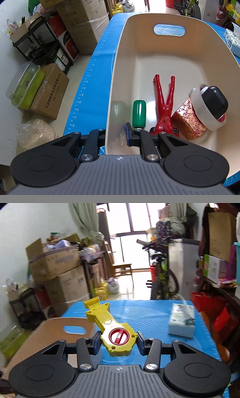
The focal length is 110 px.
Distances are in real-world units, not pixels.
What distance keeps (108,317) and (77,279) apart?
3.440ft

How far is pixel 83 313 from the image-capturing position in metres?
0.541

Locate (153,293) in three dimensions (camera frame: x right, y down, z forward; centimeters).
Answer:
(19.8, -8.9, 62.2)

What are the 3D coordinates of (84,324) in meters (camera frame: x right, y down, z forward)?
(-0.096, 0.043, 0.297)

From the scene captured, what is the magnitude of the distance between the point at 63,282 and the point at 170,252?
5.234ft

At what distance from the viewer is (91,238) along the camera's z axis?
1501mm

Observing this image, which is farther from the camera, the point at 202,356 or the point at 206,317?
the point at 206,317

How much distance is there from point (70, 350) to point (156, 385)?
7.3 centimetres

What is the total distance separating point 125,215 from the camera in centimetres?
214.7

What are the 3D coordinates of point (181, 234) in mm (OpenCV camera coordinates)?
(963, -1162, 1272)

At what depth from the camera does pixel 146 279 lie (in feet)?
7.516

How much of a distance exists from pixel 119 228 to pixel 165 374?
316.7cm

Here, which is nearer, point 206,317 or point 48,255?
point 206,317

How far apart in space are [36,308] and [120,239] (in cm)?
261.7

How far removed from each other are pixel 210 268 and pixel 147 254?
231.5 cm

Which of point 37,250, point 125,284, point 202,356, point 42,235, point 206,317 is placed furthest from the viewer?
point 125,284

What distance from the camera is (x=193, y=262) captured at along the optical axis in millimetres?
1023

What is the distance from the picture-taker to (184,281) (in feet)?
3.910

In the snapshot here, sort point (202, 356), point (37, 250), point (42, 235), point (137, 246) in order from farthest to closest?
point (137, 246), point (42, 235), point (37, 250), point (202, 356)

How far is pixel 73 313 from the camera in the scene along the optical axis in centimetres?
55.4

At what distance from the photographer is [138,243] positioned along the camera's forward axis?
114.1 centimetres

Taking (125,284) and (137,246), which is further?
(137,246)

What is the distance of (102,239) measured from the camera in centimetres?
153.0
